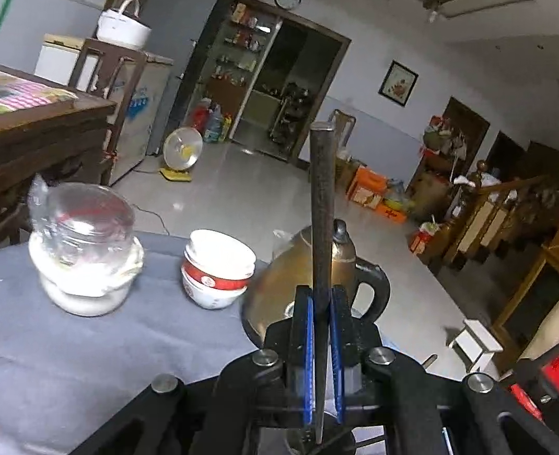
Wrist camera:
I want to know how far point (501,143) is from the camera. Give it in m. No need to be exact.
approx. 4.55 m
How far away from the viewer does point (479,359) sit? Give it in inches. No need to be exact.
approx. 61 in
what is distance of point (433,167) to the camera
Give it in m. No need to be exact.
approx. 4.74 m
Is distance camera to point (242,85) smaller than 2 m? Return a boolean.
false
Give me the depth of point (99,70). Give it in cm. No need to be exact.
approx. 121 cm
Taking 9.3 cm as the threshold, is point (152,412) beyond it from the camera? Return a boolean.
false
